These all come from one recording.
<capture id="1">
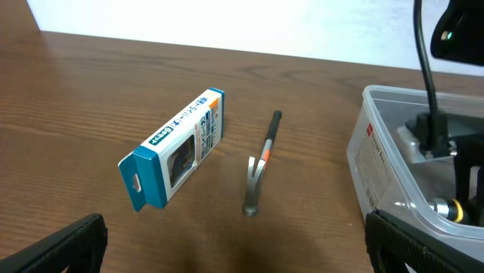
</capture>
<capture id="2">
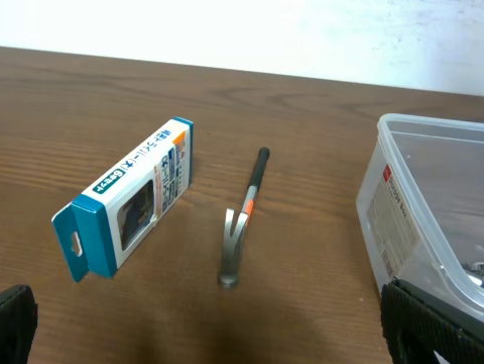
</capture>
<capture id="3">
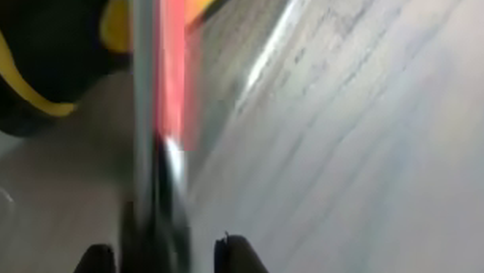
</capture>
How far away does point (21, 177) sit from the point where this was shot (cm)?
13.2 cm
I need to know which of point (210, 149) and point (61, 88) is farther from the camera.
Point (210, 149)
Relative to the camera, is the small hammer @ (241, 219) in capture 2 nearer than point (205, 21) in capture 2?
Yes
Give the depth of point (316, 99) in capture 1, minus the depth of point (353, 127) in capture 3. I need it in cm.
30.1 cm
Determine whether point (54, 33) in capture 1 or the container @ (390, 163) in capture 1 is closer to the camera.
The container @ (390, 163) in capture 1
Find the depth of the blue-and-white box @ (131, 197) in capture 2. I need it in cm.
23.9 cm
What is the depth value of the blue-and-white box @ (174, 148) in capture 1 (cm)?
23.8 cm
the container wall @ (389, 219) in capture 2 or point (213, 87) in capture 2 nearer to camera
The container wall @ (389, 219) in capture 2
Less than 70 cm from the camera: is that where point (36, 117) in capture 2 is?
Yes
